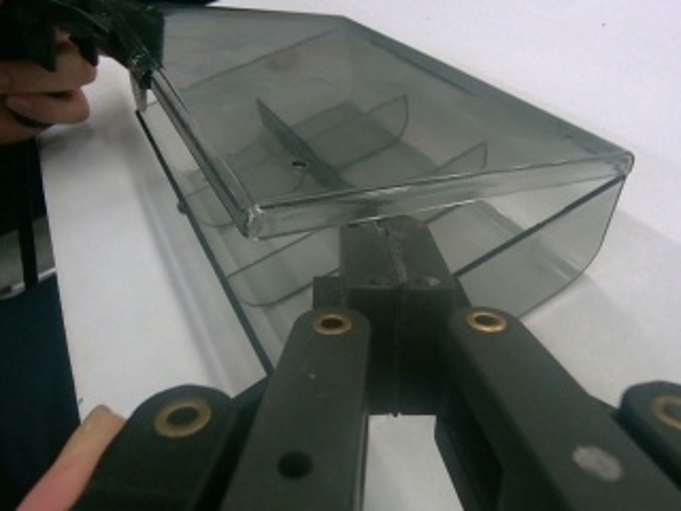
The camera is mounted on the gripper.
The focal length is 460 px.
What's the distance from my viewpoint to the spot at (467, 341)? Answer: 68 millimeters from the camera.
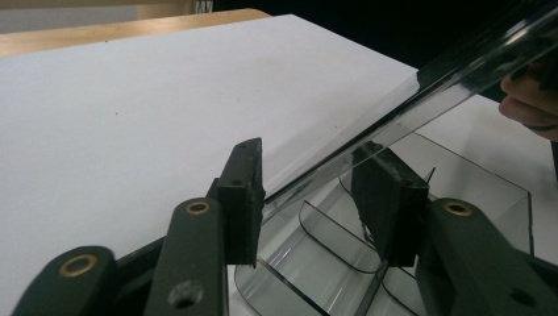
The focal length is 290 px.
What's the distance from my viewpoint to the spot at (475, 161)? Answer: 320 millimeters from the camera.
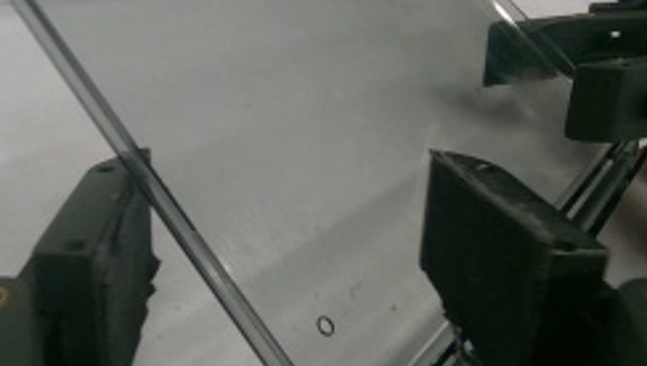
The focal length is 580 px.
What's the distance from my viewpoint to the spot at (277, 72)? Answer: 178 millimeters from the camera.
